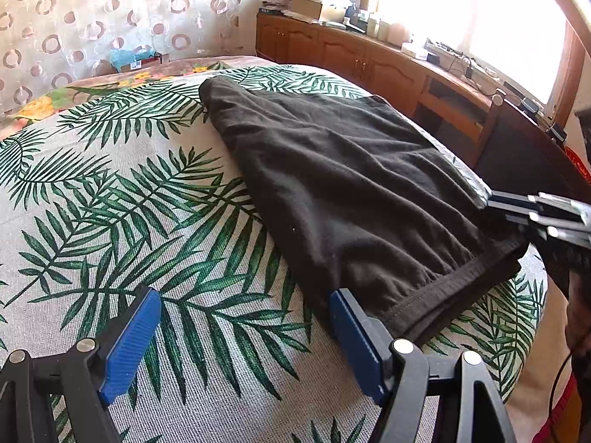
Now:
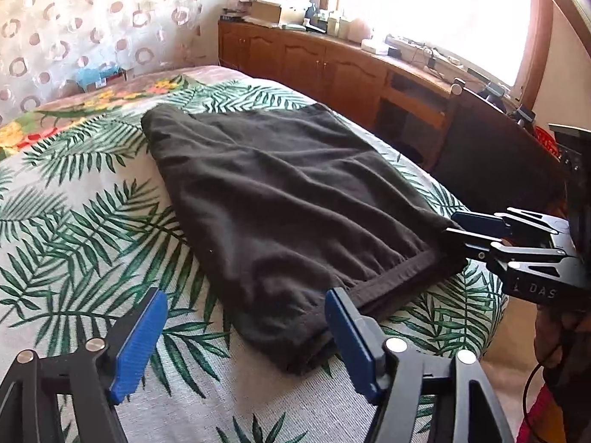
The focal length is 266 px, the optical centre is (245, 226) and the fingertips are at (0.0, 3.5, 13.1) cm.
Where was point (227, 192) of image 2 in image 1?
[305, 169]
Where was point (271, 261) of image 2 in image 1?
[360, 247]
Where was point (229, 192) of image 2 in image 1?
[308, 169]
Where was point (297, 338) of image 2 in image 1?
[394, 330]
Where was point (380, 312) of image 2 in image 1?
[454, 309]
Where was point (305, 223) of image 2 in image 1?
[385, 211]
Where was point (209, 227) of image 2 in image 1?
[289, 204]
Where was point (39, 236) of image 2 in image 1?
[75, 200]
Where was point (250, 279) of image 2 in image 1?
[337, 264]
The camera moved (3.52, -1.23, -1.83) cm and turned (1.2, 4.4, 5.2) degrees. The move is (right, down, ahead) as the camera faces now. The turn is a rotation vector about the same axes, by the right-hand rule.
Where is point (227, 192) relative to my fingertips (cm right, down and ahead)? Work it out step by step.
Same point in image 1: (305, 169)
Lens distortion: small
With the camera's turn undone = (305, 169) rotated by (-1.2, -4.4, -5.2) degrees = (279, 171)
Disparity in x = 279 - 227 = 52 px
Pixels from centre = 279 - 245 = 34 px
Depth = (focal length × move right - pixels from centre × move ahead) / disparity = (266 × 3.52 - 34 × (-1.83)) / 52 = (936.32 - (-62.22)) / 52 = 998.54 / 52 = 19.2 cm
Right of the camera = (x - centre x) × depth / focal length = (227 - 245) × 19.2 / 266 = -1.3 cm
Down from the camera = (y - centre y) × depth / focal length = (192 - 226) × 19.2 / 266 = -2.5 cm
From the fingertips = (right, down, depth) - fingertips = (-1.3, -2.5, 19.2) - (0.0, 3.5, 13.1) = (-1.3, -6.0, 6.1) cm
Between the fingers? no
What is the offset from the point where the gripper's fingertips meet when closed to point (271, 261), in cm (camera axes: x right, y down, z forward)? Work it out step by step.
Same point in image 1: (360, 247)
Lens distortion: too large to triangulate
Depth ≈ 15.6 cm
Right of the camera = (x - centre x) × depth / focal length = (271 - 245) × 15.6 / 266 = 1.5 cm
Down from the camera = (y - centre y) × depth / focal length = (261 - 226) × 15.6 / 266 = 2.1 cm
From the fingertips = (right, down, depth) - fingertips = (1.5, 2.1, 15.6) - (0.0, 3.5, 13.1) = (1.5, -1.4, 2.5) cm
Between the fingers? no
